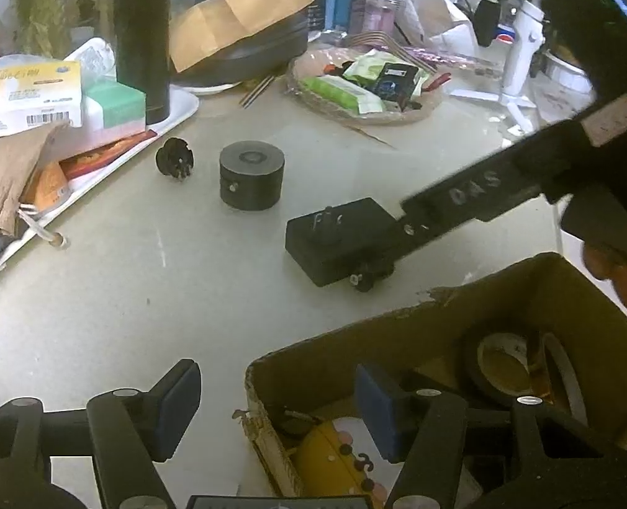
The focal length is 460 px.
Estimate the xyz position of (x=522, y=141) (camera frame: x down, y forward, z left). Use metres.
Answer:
(-0.046, 0.172, -0.086)

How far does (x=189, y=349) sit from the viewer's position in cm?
29.1

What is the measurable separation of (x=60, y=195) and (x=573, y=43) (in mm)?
376

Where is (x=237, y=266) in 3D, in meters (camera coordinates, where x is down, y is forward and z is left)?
(0.009, 0.356, 0.059)

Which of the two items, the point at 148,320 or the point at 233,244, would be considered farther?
the point at 233,244

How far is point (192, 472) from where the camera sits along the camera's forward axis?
0.749ft

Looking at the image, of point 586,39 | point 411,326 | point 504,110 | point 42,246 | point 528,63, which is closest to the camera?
point 586,39

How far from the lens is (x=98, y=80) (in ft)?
1.485

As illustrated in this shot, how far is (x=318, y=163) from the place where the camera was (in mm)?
487

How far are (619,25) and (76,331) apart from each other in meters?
0.353

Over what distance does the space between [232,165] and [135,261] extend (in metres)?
0.118

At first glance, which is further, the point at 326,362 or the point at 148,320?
the point at 148,320

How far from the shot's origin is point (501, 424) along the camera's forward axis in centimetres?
8.8

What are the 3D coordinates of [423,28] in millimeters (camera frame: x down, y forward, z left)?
(-416, 763, -209)

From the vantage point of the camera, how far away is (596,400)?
0.263m

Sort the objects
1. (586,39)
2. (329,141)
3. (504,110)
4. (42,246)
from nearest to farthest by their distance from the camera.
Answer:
(586,39) → (42,246) → (329,141) → (504,110)

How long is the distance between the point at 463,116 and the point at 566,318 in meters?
0.435

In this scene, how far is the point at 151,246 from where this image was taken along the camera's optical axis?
1.181 feet

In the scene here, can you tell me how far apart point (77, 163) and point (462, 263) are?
0.384m

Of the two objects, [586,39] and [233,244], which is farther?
[233,244]

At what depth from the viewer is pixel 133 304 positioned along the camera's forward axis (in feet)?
1.025

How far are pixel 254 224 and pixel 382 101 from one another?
286 mm

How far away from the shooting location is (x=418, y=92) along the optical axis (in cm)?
62.1
